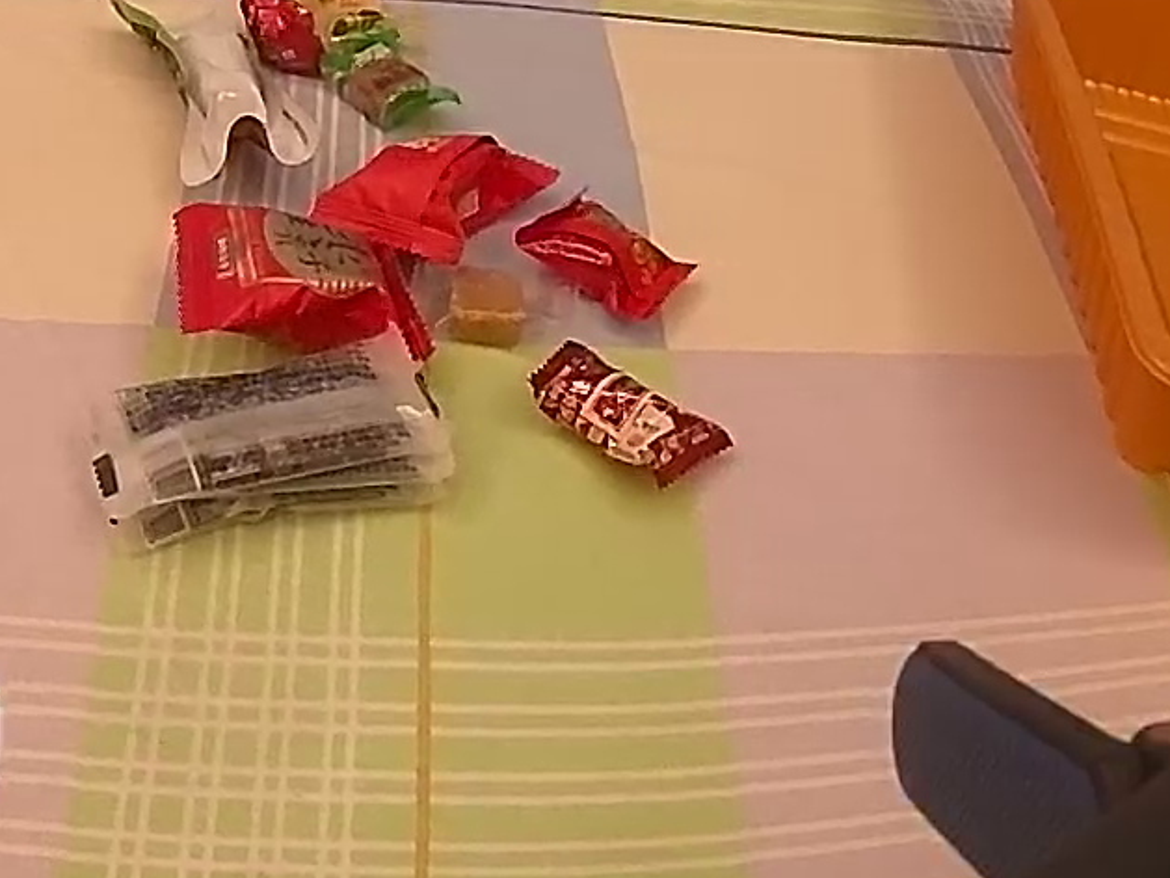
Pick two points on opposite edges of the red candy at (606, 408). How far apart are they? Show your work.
Physical size ≈ 5.1 cm
Opposite edges: (537, 365), (700, 466)
Size in the image = √((700 − 537)² + (466 − 365)²) = 192 px
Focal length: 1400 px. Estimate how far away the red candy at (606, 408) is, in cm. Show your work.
Distance = focal length × physical size / size in the image = 1400 × 5.1 / 192 = 37.2 cm
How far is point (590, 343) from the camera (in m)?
0.40
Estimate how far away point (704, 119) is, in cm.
48.6
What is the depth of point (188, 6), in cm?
49.9
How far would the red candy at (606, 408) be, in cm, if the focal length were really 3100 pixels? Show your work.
Distance = focal length × physical size / size in the image = 3100 × 5.1 / 192 = 82.3 cm
